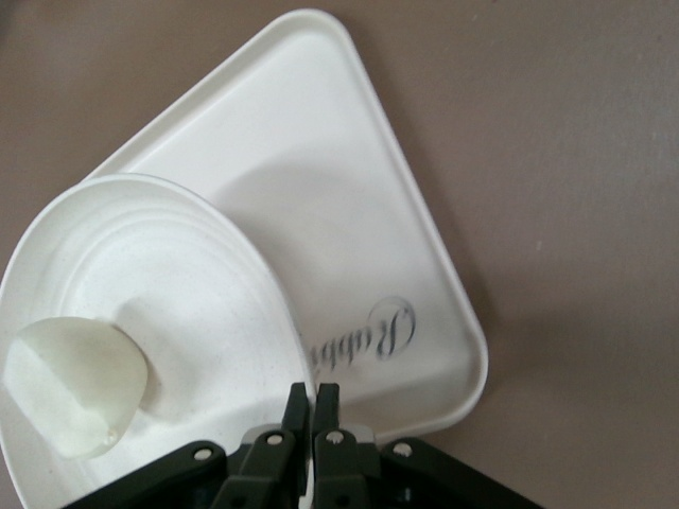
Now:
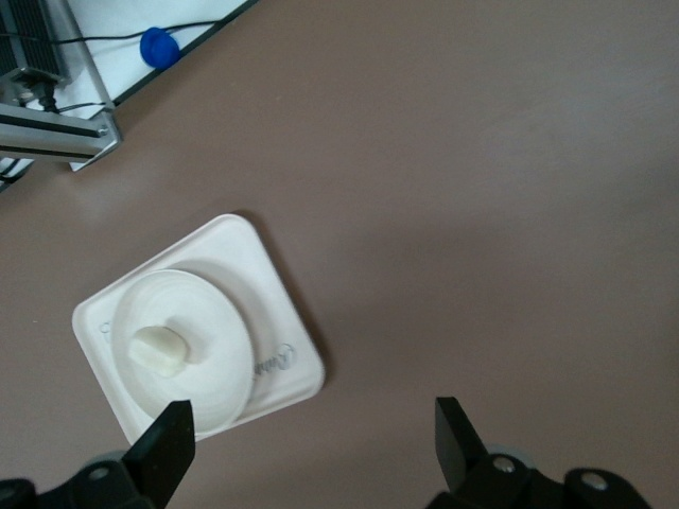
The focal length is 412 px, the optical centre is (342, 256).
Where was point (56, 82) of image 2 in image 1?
out of view
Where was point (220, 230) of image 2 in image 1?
[274, 60]
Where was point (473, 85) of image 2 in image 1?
out of view
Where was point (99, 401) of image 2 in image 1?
hidden
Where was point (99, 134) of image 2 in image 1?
out of view
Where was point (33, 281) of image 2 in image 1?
out of view
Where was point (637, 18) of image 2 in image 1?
out of view
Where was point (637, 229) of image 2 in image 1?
out of view
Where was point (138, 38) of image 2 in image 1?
out of view
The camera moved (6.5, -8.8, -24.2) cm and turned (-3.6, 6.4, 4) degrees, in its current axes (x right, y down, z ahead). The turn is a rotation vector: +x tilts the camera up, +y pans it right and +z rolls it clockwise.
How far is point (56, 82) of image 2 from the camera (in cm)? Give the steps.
In image 1: out of view, so can't triangulate
Depth by eye ~ 46.6 cm
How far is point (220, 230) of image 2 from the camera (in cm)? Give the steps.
In image 1: (274, 60)
Lens distortion: small
Without the rotation = (274, 60) rotated by (3.6, -6.4, -4) degrees = (207, 28)
Shift in y = 28 - 230 = -202 px
Pixels from centre = 28 - 256 = -228 px
Depth = (focal length * move down - pixels from centre * move ahead) / shift = (412 * (-8.8) - (-228) * (-24.2)) / (-202) = (-3625.6 - 5517.6) / (-202) = -9143.2 / (-202) = 45.3 cm
